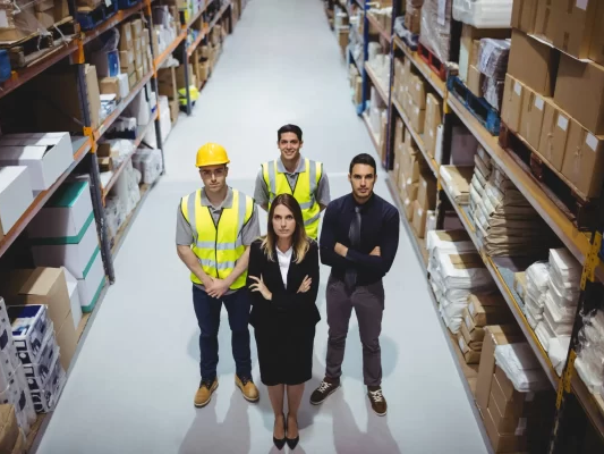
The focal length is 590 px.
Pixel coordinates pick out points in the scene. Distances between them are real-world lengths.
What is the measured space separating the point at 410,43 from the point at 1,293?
413cm

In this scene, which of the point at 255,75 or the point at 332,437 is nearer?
the point at 332,437

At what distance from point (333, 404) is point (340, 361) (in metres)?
0.27

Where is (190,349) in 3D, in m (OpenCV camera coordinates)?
(-0.79, 0.87, 4.22)

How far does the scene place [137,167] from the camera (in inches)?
265

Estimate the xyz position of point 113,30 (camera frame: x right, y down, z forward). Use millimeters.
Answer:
(-1782, -1862, 5589)

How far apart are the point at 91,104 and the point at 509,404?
361 cm

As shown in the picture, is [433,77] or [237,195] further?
[433,77]

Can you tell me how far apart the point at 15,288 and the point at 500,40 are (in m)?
3.37

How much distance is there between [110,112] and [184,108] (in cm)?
458

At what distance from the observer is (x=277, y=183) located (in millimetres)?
3902

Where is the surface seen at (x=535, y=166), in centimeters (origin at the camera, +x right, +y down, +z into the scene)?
(113, -29, 285)

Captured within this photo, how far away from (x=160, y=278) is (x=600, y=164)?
12.3ft

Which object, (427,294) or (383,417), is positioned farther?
(427,294)

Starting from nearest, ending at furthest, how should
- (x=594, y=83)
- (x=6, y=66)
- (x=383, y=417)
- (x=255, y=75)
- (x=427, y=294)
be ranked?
(x=594, y=83) < (x=6, y=66) < (x=383, y=417) < (x=427, y=294) < (x=255, y=75)

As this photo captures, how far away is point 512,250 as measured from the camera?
354cm

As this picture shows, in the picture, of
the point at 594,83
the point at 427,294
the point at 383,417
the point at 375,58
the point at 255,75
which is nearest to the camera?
the point at 594,83

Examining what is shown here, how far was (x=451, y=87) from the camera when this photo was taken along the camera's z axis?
4.35 meters

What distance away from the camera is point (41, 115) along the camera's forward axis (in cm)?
447

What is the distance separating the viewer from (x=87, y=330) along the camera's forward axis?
439cm

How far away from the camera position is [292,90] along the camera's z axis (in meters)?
10.8

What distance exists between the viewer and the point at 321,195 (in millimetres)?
3987

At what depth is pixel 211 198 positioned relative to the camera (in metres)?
3.25
